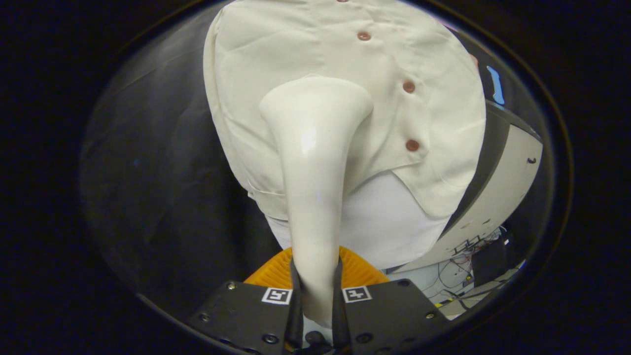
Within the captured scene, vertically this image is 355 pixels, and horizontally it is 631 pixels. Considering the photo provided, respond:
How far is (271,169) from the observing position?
198mm

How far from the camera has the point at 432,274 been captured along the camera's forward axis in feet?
2.338

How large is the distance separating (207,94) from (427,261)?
37.89 inches

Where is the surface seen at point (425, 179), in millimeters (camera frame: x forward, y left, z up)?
(178, -137, 6)

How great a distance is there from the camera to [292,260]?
4.22 inches

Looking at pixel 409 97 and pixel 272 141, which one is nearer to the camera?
pixel 409 97

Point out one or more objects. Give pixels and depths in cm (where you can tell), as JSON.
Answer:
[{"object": "pale panel", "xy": [503, 182]}, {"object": "white under-layer", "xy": [389, 222], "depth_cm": 23.7}, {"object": "glossy white garment steamer", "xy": [313, 163], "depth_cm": 9.2}, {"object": "cream button-up shirt", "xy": [253, 66]}]

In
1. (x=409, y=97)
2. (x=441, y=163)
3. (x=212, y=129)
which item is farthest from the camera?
(x=212, y=129)

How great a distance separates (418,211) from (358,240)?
0.393 feet

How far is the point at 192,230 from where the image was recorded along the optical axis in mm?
280

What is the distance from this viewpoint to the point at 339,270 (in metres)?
0.092

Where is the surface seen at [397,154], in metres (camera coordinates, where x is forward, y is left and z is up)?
(0.165, -0.088, 0.039)

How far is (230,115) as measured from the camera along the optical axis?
15.8 cm

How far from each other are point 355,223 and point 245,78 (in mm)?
280

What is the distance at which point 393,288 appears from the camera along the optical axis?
0.197ft

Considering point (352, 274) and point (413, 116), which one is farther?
point (413, 116)

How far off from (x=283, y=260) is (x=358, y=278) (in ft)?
0.190

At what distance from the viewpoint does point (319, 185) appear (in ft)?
0.304
